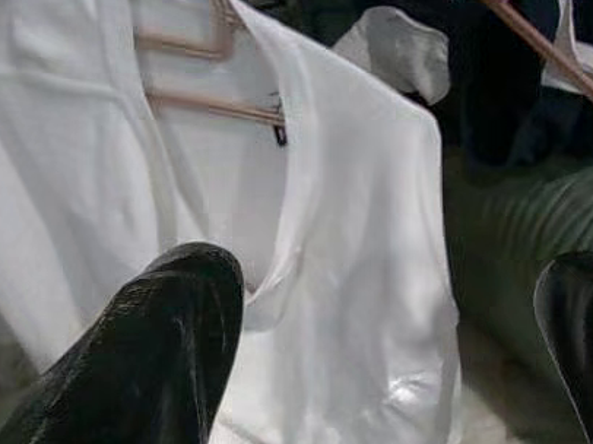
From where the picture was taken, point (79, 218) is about 0.467 metres away.
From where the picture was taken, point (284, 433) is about 0.546 metres away.
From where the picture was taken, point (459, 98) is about 0.637 metres away.
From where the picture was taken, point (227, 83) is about 0.409 metres away.
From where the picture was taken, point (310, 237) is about 0.452 metres away.
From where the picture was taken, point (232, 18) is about 0.381 metres away.
